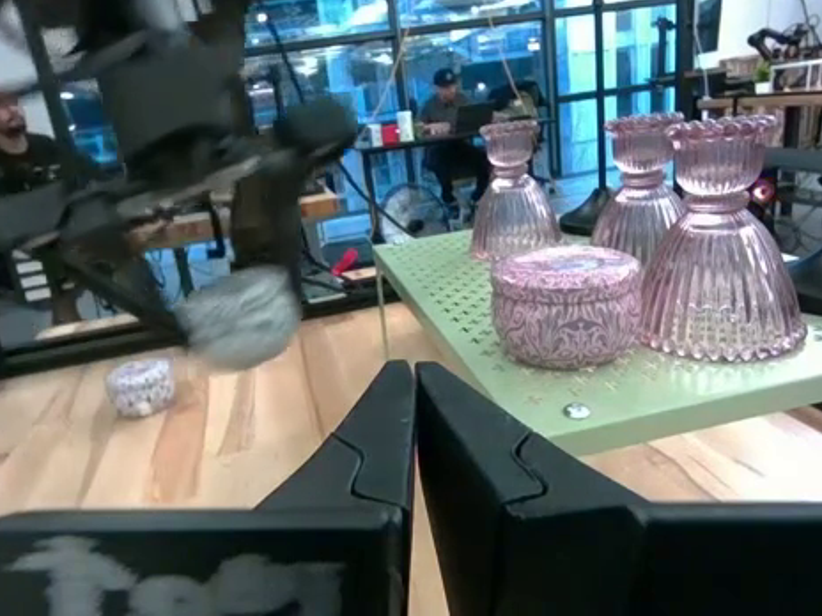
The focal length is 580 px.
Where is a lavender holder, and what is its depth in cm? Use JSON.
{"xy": [142, 383], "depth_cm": 54.1}
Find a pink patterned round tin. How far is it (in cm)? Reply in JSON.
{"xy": [567, 287], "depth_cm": 22.6}
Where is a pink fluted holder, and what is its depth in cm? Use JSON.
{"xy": [720, 315], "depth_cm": 23.0}
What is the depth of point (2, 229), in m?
0.258
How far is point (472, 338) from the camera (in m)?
0.286
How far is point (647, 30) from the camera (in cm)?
392.0
